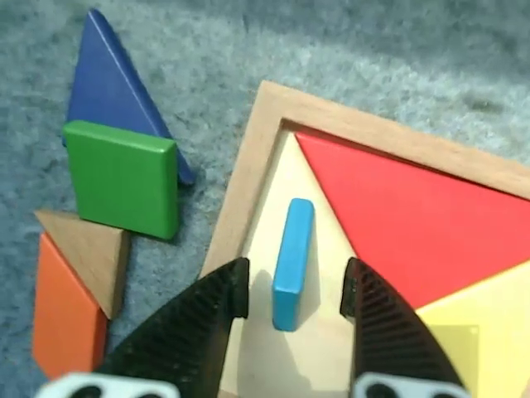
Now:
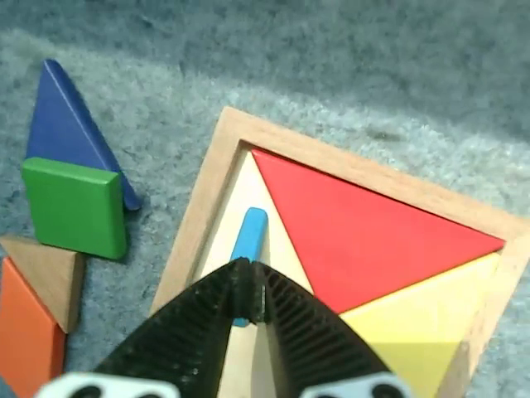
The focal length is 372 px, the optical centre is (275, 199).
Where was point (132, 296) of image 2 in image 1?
[183, 280]
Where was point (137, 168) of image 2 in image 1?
[190, 138]
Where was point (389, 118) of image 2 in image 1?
[491, 85]
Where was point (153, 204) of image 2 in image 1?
[209, 178]
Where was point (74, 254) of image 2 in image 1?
[119, 232]
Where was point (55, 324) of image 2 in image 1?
[98, 308]
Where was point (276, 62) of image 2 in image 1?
[356, 17]
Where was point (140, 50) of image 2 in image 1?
[196, 1]
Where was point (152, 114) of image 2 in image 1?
[209, 76]
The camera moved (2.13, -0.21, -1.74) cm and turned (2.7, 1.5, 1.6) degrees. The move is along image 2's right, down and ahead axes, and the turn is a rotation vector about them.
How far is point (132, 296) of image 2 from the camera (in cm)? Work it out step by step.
Match in image 1: (183, 280)
Lens distortion: small
With the camera's turn undone = (183, 280) rotated by (-2.7, -1.5, -1.6) degrees = (174, 302)
Shift in x = 174 - 132 = 42 px
Pixels from centre = 174 - 275 = -101 px
Depth = (focal length · move right - pixels from centre · move ahead) / shift = (372 · 2.13 - (-101) · (-1.74)) / 42 = (792.36 - 175.74) / 42 = 616.62 / 42 = 14.7 cm
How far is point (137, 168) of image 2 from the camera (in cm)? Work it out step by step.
Match in image 1: (190, 138)
Lens distortion: small
With the camera's turn undone = (190, 138) rotated by (-2.7, -1.5, -1.6) degrees = (179, 158)
Shift in x = 179 - 137 = 42 px
Pixels from centre = 179 - 275 = -96 px
Depth = (focal length · move right - pixels from centre · move ahead) / shift = (372 · 2.13 - (-96) · (-1.74)) / 42 = (792.36 - 167.04) / 42 = 625.32 / 42 = 14.9 cm
